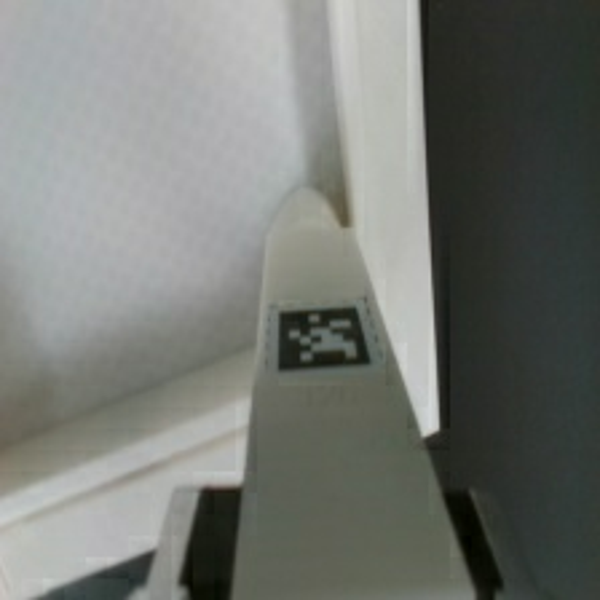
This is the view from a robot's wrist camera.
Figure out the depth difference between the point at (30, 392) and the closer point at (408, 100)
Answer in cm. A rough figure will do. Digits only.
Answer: 4
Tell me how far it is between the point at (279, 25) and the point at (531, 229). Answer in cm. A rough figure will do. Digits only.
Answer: 12
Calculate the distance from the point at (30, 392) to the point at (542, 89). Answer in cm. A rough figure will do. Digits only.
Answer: 23
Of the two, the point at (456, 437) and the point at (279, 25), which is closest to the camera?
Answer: point at (279, 25)
